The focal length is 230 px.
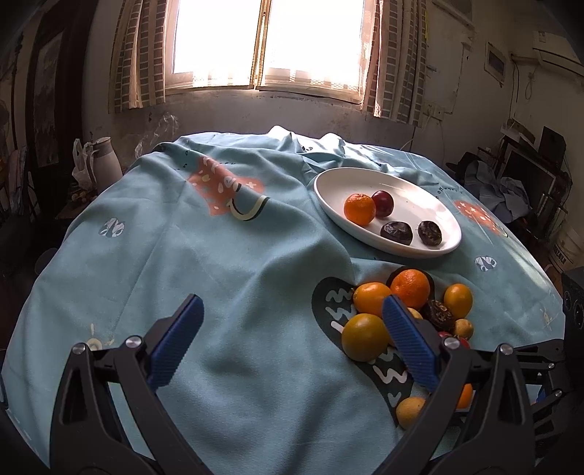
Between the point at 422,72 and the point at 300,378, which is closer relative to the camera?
the point at 300,378

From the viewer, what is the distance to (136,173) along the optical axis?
0.347 meters

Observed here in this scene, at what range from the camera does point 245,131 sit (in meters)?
1.051

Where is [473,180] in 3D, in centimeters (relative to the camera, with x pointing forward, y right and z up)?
(90.8, 99.5, 28.2)

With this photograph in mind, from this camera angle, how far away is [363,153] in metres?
0.607

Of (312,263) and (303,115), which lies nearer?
(312,263)

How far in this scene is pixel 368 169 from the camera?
0.432 meters

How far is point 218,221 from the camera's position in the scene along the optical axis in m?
0.277

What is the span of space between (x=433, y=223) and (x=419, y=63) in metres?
0.993

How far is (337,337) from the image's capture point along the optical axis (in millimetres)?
178

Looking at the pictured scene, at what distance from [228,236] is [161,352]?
20.3cm

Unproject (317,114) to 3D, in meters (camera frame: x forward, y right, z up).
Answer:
(1.033, 0.129, 0.595)

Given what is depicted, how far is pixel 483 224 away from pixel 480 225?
0.020m

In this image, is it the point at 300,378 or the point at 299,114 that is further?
the point at 299,114

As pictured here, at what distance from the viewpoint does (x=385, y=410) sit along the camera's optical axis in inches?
4.76

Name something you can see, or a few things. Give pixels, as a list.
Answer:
- white jug (104, 160)

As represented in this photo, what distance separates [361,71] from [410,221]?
97.0 cm

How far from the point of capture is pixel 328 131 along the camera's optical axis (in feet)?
3.575
